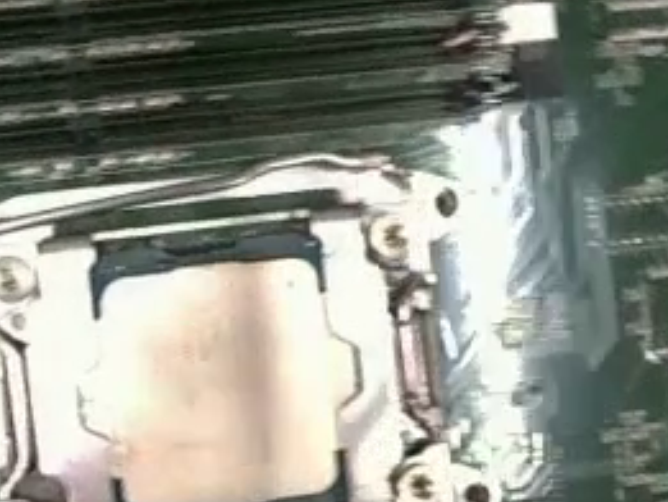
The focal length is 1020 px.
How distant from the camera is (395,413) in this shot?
0.190 meters

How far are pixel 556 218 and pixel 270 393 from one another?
0.217 ft

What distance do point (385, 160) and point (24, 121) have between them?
0.220 ft

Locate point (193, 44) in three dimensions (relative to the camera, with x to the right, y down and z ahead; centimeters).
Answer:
(-2.6, -3.8, 18.7)

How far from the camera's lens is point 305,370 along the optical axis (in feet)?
0.606

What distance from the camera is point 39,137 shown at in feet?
0.592

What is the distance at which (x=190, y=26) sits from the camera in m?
0.186

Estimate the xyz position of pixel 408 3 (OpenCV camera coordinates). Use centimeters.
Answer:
(1.3, -4.6, 19.4)

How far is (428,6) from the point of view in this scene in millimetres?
195

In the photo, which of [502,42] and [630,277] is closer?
[502,42]

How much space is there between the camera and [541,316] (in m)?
0.203

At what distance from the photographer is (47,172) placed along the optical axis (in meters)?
0.181

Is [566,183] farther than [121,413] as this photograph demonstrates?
Yes

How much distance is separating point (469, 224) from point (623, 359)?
4.1 cm

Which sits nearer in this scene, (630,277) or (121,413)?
(121,413)

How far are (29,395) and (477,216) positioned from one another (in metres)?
0.091

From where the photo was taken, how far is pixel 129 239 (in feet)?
0.592

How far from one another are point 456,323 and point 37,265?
8.0cm

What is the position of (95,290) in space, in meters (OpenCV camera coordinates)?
(-0.043, 0.007, 0.178)

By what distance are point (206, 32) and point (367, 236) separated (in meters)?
0.048

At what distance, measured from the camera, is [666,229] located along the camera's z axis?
0.210m
